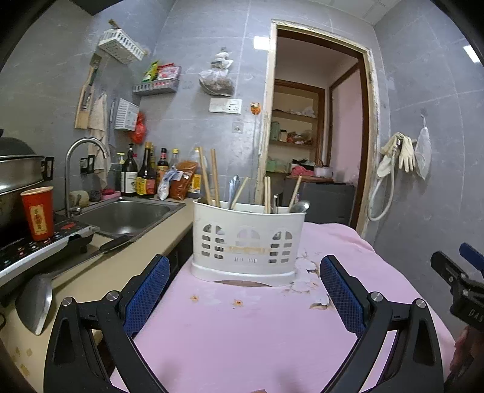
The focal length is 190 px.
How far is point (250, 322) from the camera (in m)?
0.20
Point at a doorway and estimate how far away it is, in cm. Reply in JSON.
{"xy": [320, 139], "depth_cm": 203.8}
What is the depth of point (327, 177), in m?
1.60
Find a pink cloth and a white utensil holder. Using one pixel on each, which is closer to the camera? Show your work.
Pink cloth: at (210, 337), depth ≈ 17.3 cm
White utensil holder: at (244, 243), depth ≈ 27.3 cm
Depths: 17.3 < 27.3
Closer: pink cloth
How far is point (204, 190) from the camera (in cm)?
88.2
